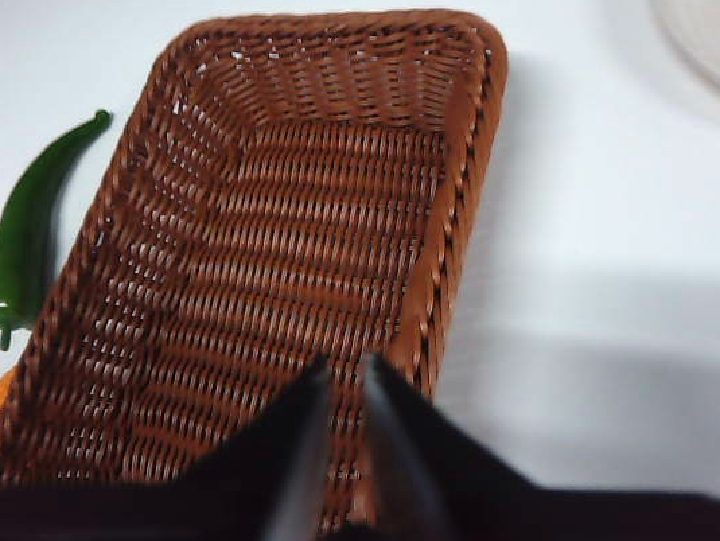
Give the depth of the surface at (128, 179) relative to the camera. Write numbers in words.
twelve inches

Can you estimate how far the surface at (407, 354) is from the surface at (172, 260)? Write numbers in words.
seven inches

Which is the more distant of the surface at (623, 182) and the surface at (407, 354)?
the surface at (623, 182)

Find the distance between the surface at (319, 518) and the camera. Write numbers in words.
eleven inches

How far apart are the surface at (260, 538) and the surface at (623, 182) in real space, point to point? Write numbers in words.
eleven inches

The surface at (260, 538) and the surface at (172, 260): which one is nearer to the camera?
the surface at (260, 538)

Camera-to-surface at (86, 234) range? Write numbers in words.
twelve inches

